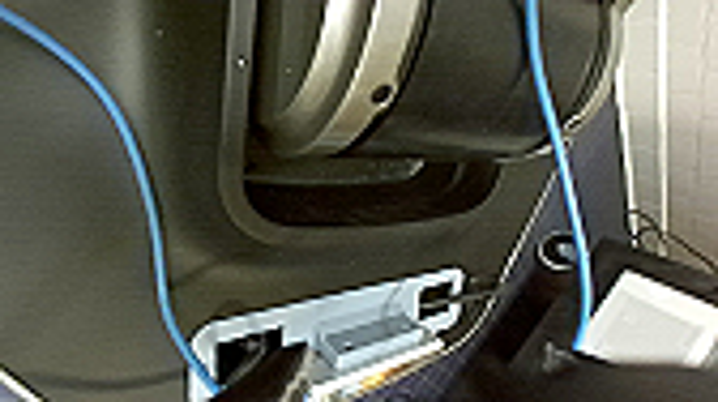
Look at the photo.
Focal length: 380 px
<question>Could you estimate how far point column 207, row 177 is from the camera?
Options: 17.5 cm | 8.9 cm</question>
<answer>17.5 cm</answer>
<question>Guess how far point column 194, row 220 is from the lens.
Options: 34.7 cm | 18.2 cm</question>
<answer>18.2 cm</answer>
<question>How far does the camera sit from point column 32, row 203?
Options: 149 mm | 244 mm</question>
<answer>149 mm</answer>
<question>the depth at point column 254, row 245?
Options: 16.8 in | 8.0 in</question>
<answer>8.0 in</answer>
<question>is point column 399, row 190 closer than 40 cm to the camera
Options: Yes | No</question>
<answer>Yes</answer>
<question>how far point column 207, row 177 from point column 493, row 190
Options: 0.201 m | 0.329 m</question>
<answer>0.201 m</answer>
